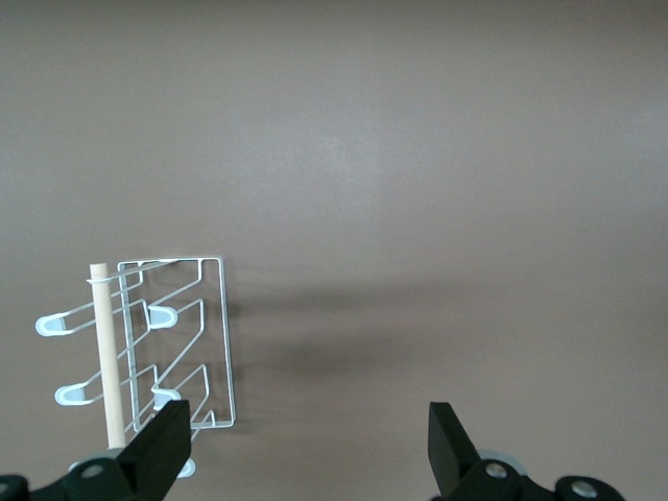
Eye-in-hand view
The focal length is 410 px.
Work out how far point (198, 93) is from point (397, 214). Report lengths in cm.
28.5 cm
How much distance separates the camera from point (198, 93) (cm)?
49.1 cm
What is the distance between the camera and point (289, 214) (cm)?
50.9 cm
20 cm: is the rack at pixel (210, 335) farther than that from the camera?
yes
